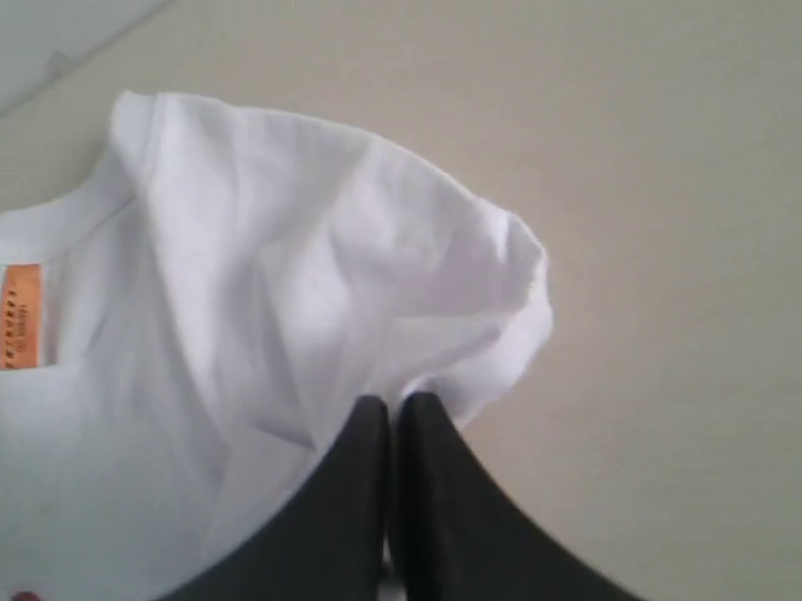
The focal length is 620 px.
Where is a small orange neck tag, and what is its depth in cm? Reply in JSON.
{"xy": [23, 278], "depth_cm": 28.0}
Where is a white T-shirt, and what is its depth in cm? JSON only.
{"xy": [252, 268], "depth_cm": 18.7}
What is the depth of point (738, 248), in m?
0.138
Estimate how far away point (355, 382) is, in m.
0.153
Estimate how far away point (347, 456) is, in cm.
9.1
